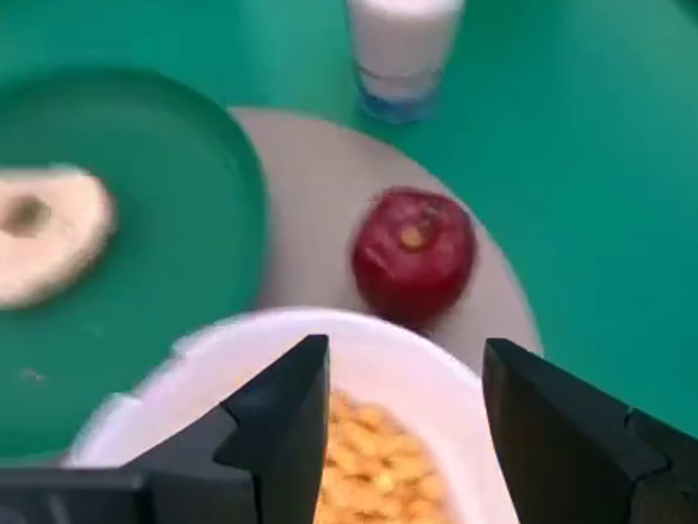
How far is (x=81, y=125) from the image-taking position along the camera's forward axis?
1.257ft

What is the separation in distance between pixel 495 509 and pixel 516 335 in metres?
0.127

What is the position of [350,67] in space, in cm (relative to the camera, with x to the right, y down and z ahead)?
(0.1, -15.1, 43.2)

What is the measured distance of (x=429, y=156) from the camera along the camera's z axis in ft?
1.278

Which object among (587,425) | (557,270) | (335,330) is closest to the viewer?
(587,425)

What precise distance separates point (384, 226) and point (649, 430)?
206mm

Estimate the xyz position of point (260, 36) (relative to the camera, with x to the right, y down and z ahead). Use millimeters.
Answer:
(-72, -183, 454)

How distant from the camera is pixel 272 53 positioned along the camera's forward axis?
1.459 ft

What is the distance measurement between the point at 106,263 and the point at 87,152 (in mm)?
86

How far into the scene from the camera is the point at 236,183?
356mm

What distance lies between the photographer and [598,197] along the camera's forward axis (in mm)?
367

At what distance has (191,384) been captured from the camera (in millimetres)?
235

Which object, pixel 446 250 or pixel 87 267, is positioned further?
pixel 87 267

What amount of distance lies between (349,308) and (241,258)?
71 mm

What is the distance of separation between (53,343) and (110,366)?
41 mm

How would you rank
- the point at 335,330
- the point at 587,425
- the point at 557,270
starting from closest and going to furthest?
the point at 587,425 < the point at 335,330 < the point at 557,270

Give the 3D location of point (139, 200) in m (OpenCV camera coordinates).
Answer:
(-0.138, -0.040, 0.367)

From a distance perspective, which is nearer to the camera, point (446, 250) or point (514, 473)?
point (514, 473)

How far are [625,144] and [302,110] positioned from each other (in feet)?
0.757

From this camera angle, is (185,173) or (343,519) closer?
(343,519)

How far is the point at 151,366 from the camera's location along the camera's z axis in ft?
1.016

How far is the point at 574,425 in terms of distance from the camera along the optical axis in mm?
69

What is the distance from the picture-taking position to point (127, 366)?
31.4 cm
